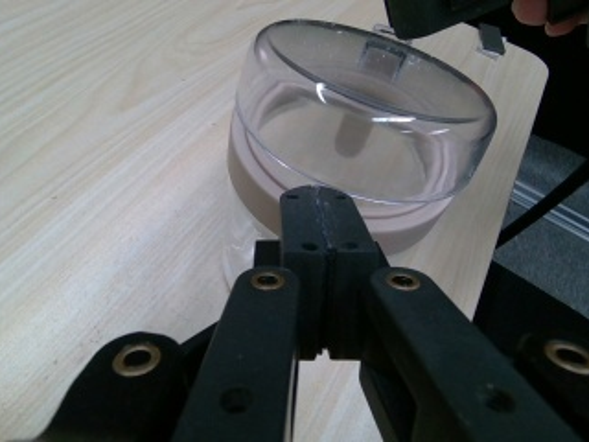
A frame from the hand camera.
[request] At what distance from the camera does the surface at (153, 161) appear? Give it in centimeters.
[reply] About 23.6 cm.
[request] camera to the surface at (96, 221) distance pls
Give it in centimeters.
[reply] Close to 20.6 cm.
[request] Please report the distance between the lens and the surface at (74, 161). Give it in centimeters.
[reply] It's roughly 22.5 cm from the lens.
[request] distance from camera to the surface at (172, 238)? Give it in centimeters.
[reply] It's about 20.8 cm away.
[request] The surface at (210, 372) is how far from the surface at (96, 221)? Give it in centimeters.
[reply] Somewhere around 17.9 cm.
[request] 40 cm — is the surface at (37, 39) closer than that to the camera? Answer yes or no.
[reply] yes
